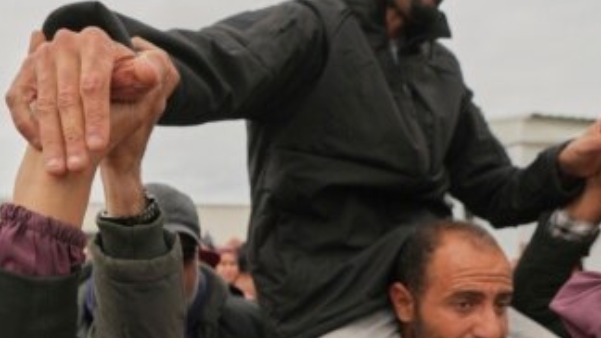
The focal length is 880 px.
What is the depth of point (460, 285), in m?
1.209
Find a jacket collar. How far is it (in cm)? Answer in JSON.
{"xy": [377, 6], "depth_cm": 115.5}
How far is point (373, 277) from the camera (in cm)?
117.6
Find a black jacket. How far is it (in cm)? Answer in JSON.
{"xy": [338, 142], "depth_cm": 112.2}
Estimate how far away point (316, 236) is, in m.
1.181
